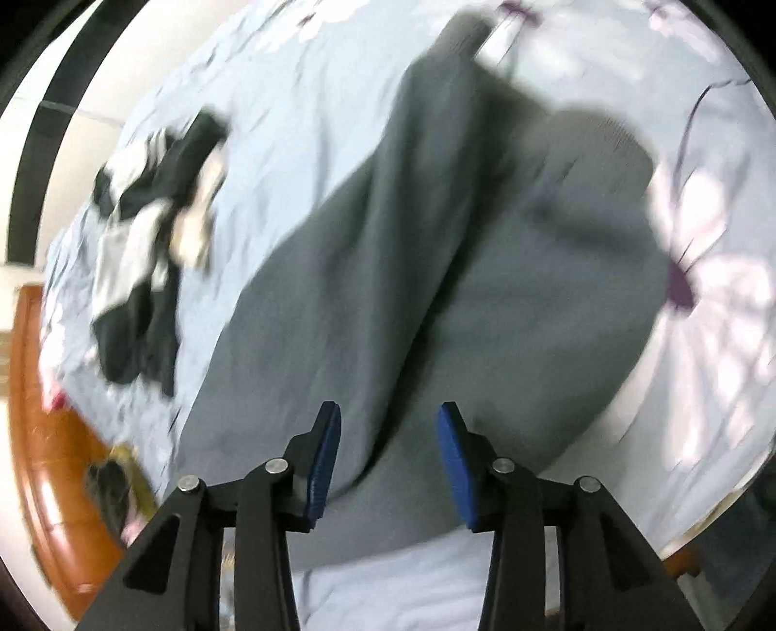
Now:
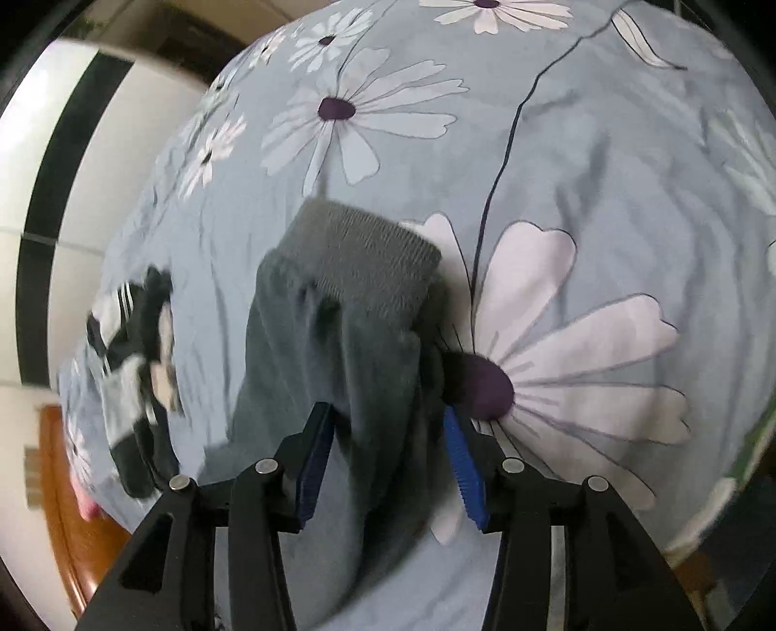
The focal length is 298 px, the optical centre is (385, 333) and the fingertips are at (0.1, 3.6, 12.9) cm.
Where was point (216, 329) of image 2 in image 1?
[305, 168]
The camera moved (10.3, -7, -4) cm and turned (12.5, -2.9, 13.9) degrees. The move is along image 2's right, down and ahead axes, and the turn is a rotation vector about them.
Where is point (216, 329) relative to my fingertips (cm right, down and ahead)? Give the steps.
Same point in image 1: (305, 168)
Lens distortion: too large to triangulate
Depth ≈ 29.0 cm
Right of the camera ≈ -18.6 cm
Down from the camera ≈ -0.4 cm
From the fingertips = (right, down, depth) - fingertips = (-18.6, -0.4, 29.0) - (0.1, 3.6, 12.9) = (-18.7, -4.0, 16.1) cm
Would closing now pinch that exact spot? no
